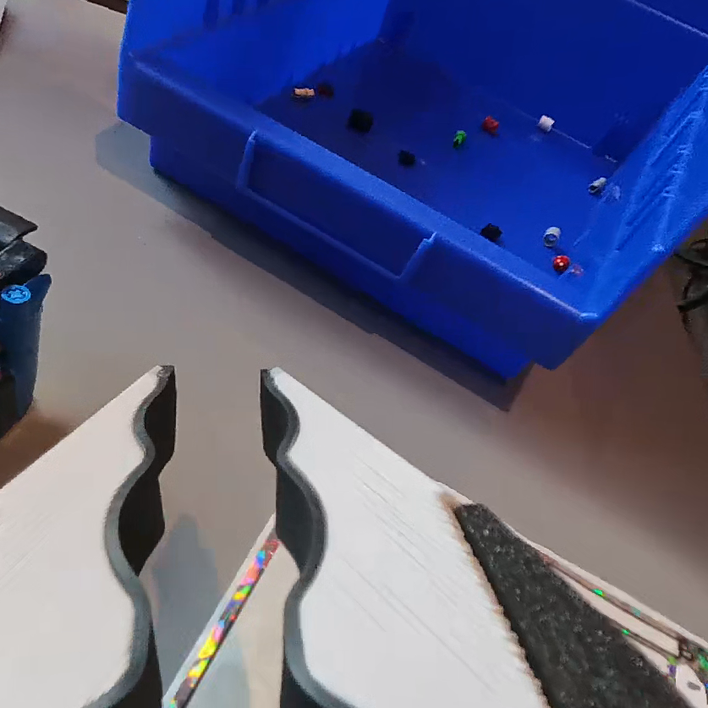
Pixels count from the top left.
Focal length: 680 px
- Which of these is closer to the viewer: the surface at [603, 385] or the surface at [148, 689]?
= surface at [148, 689]
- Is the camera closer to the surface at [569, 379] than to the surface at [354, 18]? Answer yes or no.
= yes
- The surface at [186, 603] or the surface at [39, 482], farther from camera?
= surface at [186, 603]
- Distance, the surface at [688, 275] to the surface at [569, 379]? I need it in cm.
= 18.2
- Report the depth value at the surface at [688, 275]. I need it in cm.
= 45.8
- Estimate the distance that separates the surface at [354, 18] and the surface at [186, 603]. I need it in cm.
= 39.5
